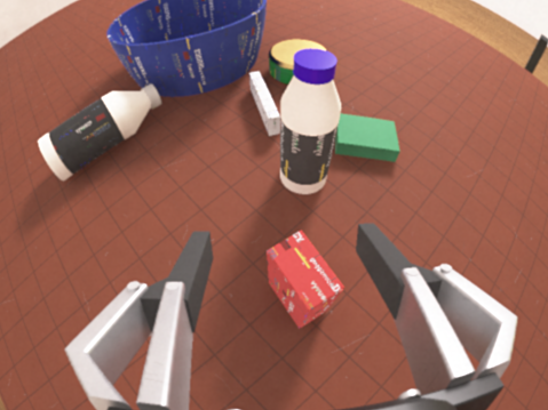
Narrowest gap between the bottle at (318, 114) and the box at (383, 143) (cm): 2.2
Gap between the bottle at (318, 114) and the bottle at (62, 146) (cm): 17.0
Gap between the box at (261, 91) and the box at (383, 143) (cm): 6.3
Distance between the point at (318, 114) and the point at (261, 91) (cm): 15.2
